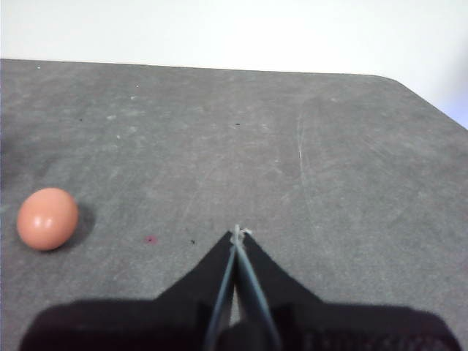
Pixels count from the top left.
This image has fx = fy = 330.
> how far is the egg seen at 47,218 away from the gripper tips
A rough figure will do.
About 8 inches straight-line.
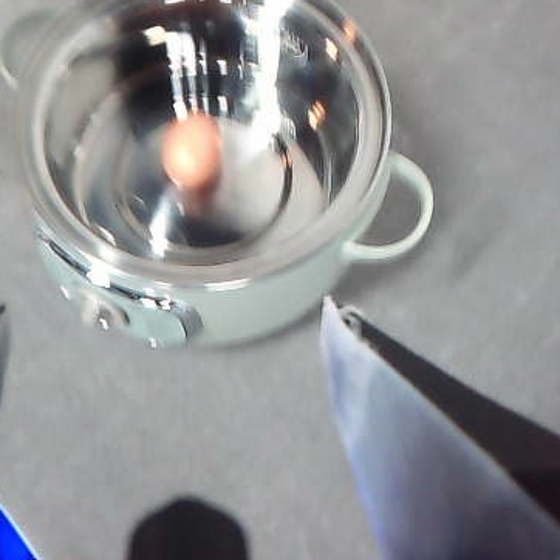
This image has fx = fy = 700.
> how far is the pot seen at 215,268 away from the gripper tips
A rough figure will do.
About 10 inches straight-line.
